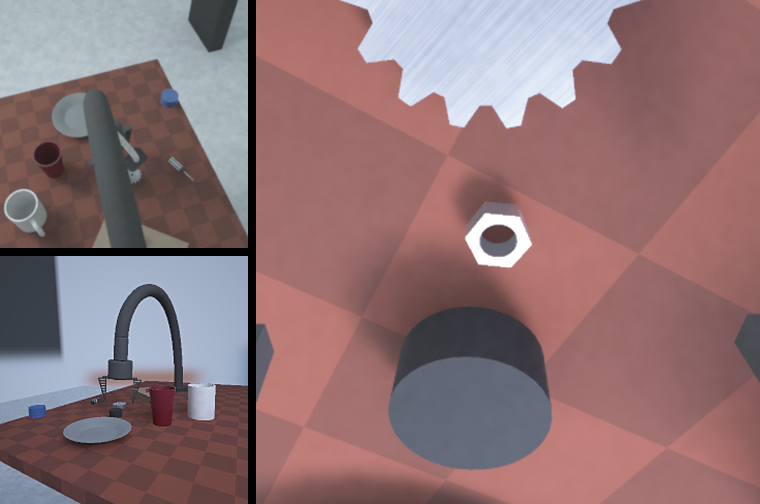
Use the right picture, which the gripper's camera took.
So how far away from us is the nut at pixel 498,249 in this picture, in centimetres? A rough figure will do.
12 cm

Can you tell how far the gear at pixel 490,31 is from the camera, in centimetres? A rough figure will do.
8 cm

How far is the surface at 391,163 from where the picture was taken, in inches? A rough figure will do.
4 in

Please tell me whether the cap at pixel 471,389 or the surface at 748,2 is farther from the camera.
The cap at pixel 471,389

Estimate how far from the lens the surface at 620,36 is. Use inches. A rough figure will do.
4 in

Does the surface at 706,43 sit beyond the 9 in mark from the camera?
Nope

